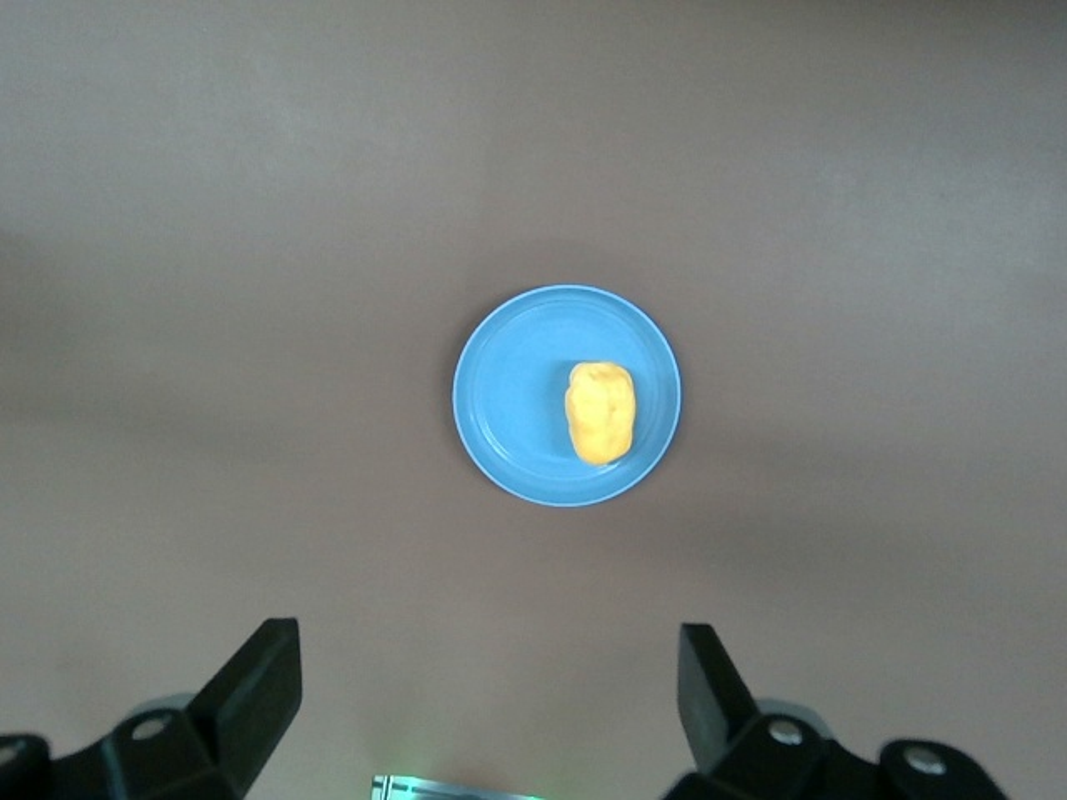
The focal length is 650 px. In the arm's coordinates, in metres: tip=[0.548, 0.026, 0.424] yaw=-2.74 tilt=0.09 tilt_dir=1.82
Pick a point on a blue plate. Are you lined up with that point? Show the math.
Blue plate: at (520, 357)
Going straight down, the gripper lands at: (526, 373)
Error right in the image: about -0.005 m
Error up in the image: about 0.014 m
Image right, in the arm's axes = (cos(yaw), sin(yaw)) = (cos(-2.74), sin(-2.74)) = (-0.920, -0.391)
Image up, in the arm's axes = (-sin(yaw), cos(yaw)) = (0.391, -0.920)
Move = error right * image right + error up * image up = -0.005 * (-0.920, -0.391) + 0.014 * (0.391, -0.920) = (0.010, -0.011) m
Goal = tip + move = (0.548, 0.026) + (0.010, -0.011) = (0.558, 0.015) m
Length of the move = sqrt(0.010^2 + (-0.011)^2) = 0.015 m
Lined up (within 0.02 m)? 0.015 < 0.02, so yes
